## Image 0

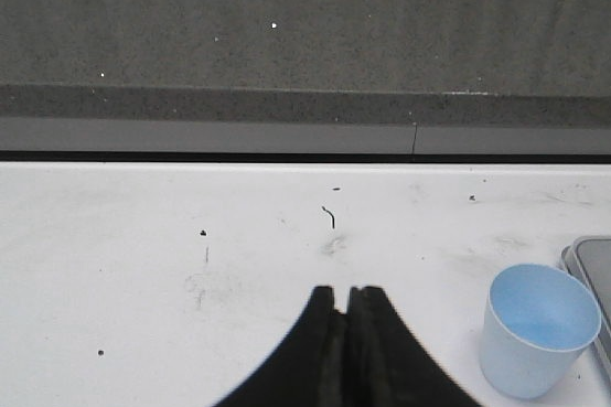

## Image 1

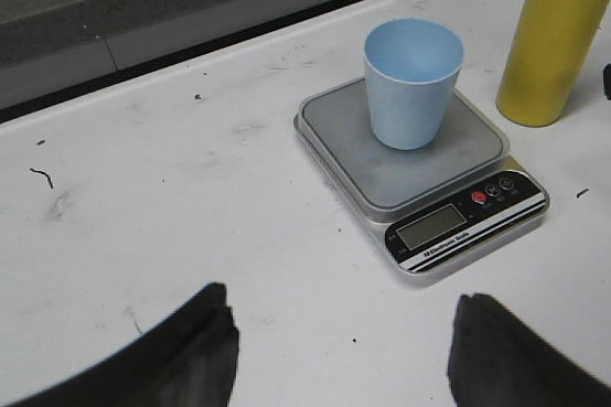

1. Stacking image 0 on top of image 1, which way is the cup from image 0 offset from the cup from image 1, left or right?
Right
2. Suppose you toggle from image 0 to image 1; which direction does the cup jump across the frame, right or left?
Left
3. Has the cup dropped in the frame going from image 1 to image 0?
Yes
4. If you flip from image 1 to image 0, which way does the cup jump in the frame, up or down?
Down
